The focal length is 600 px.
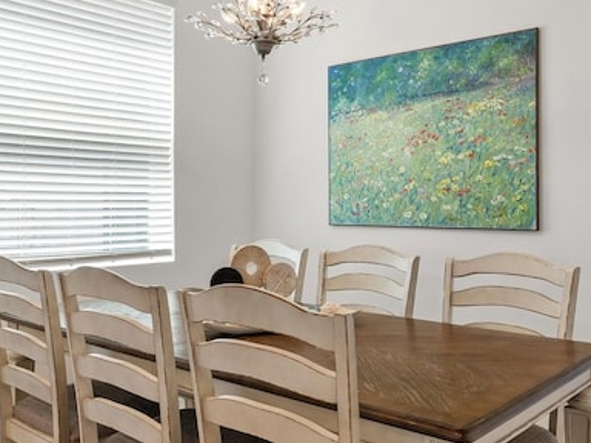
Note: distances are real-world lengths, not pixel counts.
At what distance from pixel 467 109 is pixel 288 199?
1.28 meters

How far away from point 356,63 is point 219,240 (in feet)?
4.46

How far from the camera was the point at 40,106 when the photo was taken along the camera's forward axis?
2.85 meters

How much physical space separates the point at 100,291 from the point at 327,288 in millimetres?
1265

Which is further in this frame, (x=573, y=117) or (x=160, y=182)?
(x=160, y=182)

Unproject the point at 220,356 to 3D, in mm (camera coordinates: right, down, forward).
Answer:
(-171, 304, 1349)

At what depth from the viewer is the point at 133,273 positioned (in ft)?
10.6

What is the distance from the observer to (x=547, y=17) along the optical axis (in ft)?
9.10

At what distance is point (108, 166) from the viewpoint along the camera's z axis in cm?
317

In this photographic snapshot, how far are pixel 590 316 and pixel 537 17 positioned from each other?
1.35m

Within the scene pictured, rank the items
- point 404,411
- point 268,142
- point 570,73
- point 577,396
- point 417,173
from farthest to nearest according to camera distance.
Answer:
point 268,142 > point 417,173 > point 570,73 > point 577,396 > point 404,411

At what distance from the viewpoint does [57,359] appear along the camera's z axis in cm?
182

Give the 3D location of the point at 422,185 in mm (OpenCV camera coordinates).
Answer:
(657, -191, 3187)

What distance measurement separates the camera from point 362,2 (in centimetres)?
341

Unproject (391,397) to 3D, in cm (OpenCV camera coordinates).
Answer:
(21, 38, 134)

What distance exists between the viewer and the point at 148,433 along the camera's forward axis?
161 centimetres

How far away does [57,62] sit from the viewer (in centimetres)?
291

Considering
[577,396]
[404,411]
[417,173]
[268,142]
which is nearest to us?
[404,411]

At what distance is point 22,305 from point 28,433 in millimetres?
476

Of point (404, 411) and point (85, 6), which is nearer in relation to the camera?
point (404, 411)

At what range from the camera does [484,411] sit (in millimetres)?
1266

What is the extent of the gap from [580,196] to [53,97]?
252 centimetres

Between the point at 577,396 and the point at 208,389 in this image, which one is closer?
the point at 208,389
